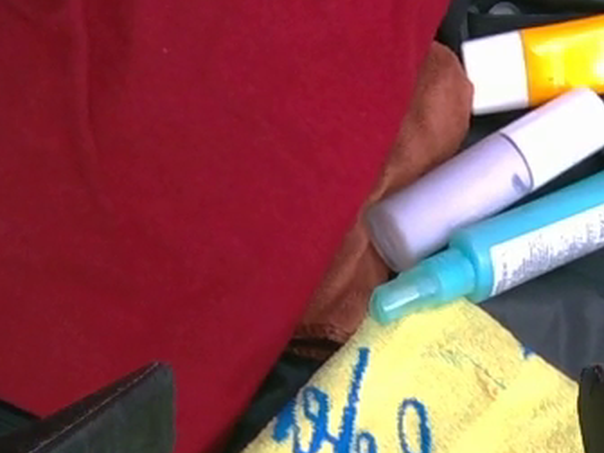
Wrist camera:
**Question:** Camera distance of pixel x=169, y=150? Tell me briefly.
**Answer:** Maybe 9.9 inches.

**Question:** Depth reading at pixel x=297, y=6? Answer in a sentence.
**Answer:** It's 10.6 inches away.

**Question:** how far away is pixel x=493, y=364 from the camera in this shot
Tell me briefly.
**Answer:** 11.2 inches.

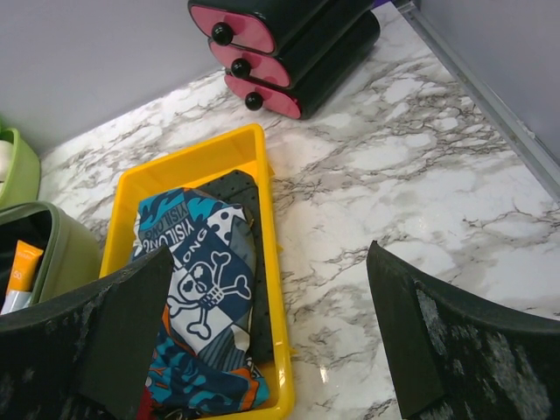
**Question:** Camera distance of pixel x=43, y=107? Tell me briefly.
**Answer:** Maybe 28.5 inches.

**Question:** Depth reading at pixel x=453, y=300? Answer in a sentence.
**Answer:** It's 3.4 inches away.

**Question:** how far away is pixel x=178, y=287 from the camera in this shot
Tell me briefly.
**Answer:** 14.7 inches.

